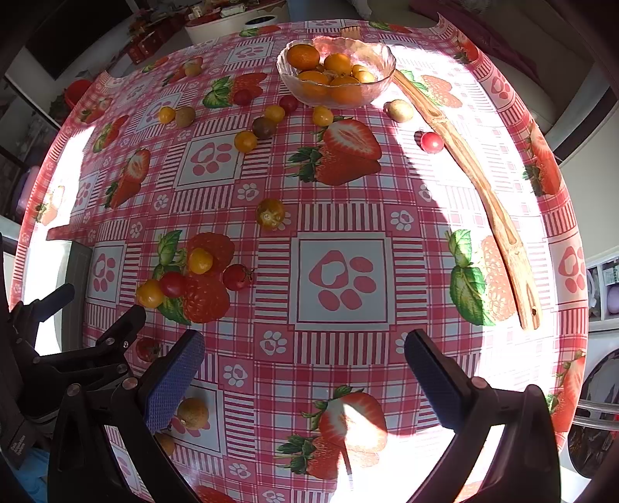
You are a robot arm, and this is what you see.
Input: Taking depth into account, what's the distance between the spot at pixel 489,139 and the spot at pixel 293,430?
Output: Approximately 13.6 inches
Input: Range to the spot at pixel 291,388?
Output: Approximately 6.1 inches
Input: I'd like the distance from the camera to the spot at pixel 321,387.
Output: Approximately 6.0 inches
Input: The spot at pixel 256,90 and the spot at pixel 489,139: which of them is farther from the lens?
Output: The spot at pixel 256,90
Input: please estimate depth for the spot at pixel 178,247
Output: Approximately 7.4 inches
Input: Next, the distance between the spot at pixel 291,388 and the spot at pixel 178,247.
Output: Approximately 5.9 inches
